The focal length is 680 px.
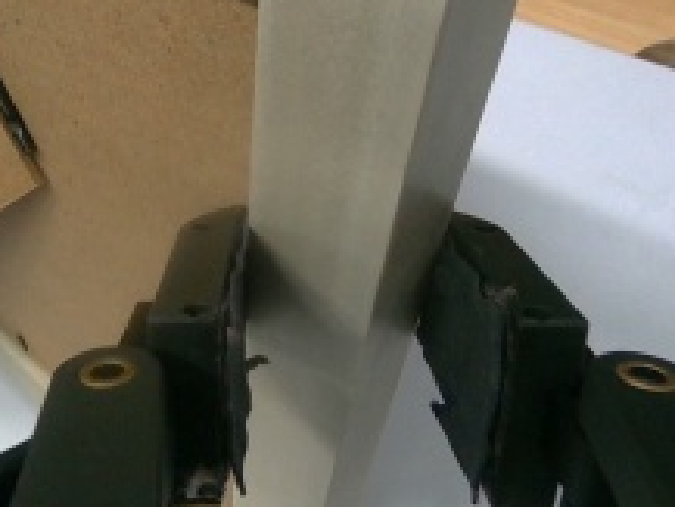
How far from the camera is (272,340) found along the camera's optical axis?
0.336ft

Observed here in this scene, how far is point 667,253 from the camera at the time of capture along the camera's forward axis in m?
0.242

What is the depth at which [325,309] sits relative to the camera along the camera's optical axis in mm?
92

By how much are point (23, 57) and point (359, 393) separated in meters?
0.112

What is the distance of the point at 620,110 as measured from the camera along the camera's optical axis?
27.5 centimetres

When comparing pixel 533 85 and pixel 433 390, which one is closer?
pixel 433 390

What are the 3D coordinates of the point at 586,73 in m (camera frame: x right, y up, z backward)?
(0.101, 0.074, -0.286)

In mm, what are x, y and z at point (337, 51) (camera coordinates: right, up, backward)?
(0, 22, -72)

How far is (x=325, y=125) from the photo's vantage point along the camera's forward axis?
0.254 ft

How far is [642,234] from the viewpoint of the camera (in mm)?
247

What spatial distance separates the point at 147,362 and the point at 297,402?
43mm

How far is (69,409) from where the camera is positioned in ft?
0.203

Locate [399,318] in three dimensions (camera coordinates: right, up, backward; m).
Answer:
(0.008, -0.009, -0.097)

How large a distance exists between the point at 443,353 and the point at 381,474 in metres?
0.130

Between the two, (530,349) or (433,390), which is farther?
(433,390)

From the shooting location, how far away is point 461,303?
0.293 ft

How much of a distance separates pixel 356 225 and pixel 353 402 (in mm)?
29

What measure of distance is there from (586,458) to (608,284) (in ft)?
0.586

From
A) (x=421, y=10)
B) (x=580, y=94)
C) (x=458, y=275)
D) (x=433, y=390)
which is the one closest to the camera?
(x=421, y=10)

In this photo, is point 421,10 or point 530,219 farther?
point 530,219

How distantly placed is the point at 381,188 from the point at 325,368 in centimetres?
3.2

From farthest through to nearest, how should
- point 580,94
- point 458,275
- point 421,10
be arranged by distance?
point 580,94, point 458,275, point 421,10

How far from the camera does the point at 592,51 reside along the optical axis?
292mm
